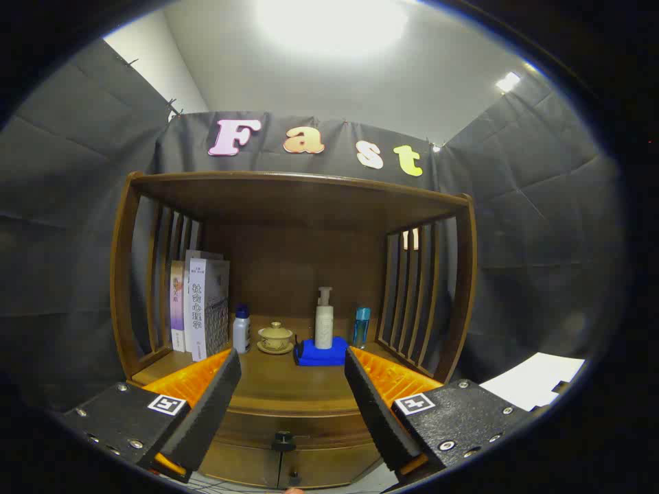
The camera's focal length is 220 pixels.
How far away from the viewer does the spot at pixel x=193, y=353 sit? The camera is 33.6 cm from the spot at pixel x=193, y=353.
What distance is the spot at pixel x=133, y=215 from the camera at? The camera is 24.2 cm from the spot at pixel x=133, y=215.
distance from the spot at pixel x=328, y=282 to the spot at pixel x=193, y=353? Somewhere around 39.7 cm.
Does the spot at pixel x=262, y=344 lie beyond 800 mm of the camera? No
